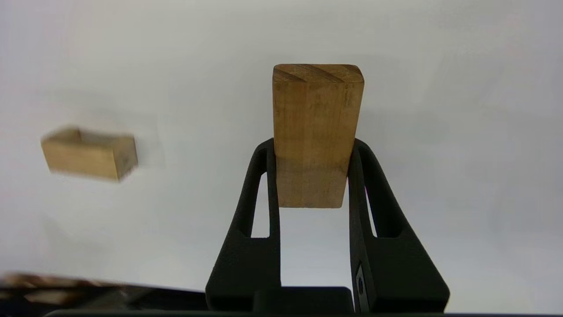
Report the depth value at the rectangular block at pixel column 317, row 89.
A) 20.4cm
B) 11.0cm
B
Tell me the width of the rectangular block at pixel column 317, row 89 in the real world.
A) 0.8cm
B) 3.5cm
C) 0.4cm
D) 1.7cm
B
